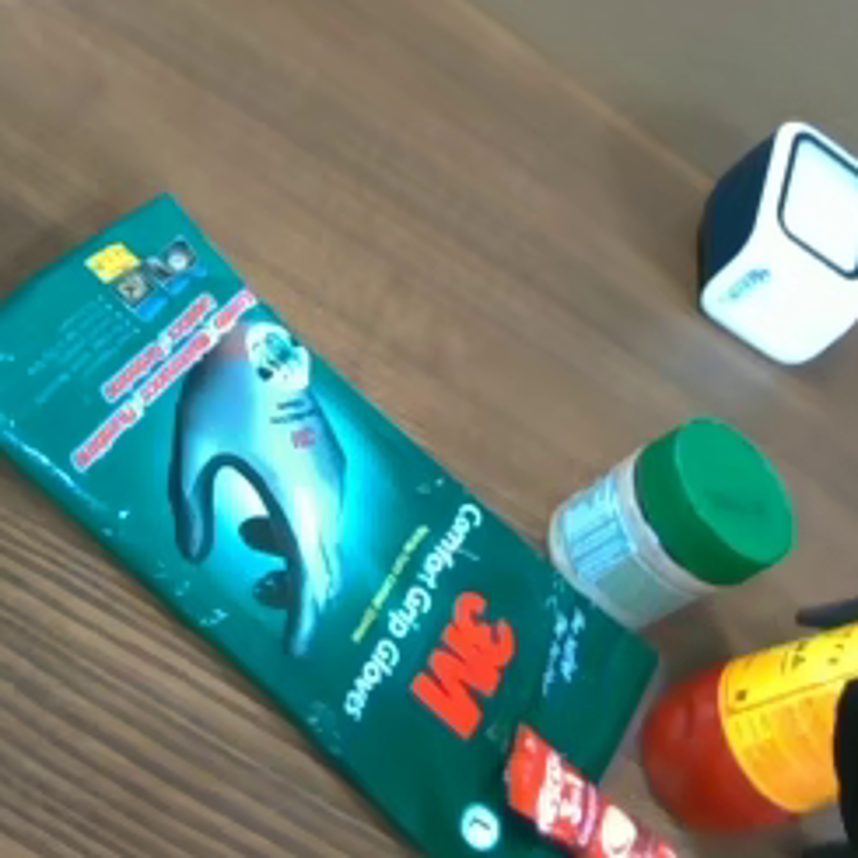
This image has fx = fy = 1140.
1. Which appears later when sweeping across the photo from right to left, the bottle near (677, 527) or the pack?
The pack
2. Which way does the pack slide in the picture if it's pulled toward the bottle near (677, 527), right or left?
Right
